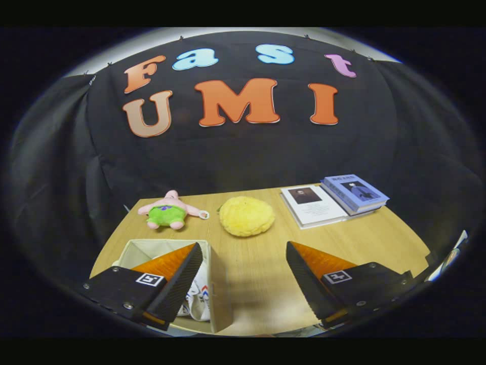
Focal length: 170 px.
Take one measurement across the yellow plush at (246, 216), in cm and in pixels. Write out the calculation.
Real size ≈ 16.4 cm
Edges: (219, 216), (274, 216)
Size in pixels = 274 - 219 = 55 px
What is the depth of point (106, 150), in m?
0.718
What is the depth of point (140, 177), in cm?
82.8
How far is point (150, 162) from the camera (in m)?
0.785
